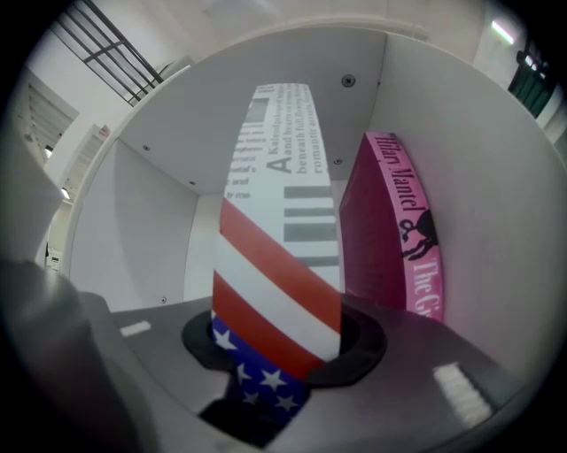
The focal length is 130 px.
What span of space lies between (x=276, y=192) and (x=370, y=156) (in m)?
0.089

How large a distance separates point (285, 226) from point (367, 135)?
10.6cm

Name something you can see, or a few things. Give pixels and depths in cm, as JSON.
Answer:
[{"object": "pink book", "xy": [400, 243], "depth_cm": 6.6}]

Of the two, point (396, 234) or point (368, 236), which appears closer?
point (396, 234)

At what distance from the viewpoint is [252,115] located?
84 millimetres

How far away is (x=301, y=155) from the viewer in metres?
0.071

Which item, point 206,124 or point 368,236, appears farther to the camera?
point 206,124

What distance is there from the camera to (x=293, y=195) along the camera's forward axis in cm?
6.5

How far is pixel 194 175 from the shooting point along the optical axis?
24.6 cm

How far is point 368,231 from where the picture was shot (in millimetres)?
112

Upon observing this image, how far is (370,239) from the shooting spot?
0.357 ft

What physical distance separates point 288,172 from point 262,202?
0.021 m

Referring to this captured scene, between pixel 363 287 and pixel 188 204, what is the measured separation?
391 millimetres

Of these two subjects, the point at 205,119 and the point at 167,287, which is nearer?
the point at 205,119

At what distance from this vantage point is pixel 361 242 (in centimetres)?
13.0

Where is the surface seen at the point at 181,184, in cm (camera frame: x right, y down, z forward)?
(-25.1, -9.7, 27.0)

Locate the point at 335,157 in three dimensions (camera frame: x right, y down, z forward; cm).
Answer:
(8.3, -11.0, 19.8)

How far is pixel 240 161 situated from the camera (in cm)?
7.1
